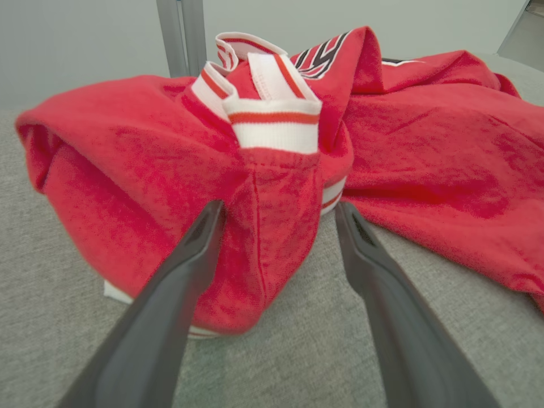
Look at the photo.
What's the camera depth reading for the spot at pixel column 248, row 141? approximately 3.4 inches
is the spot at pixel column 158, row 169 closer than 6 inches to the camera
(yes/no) yes
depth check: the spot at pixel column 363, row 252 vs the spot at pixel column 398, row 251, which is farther the spot at pixel column 398, row 251
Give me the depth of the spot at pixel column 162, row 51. approximately 19.3 inches
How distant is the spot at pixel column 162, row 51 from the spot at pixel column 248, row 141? approximately 20.3 inches
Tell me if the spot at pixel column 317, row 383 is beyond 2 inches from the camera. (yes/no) yes
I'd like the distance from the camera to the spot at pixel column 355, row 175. approximately 5.8 inches
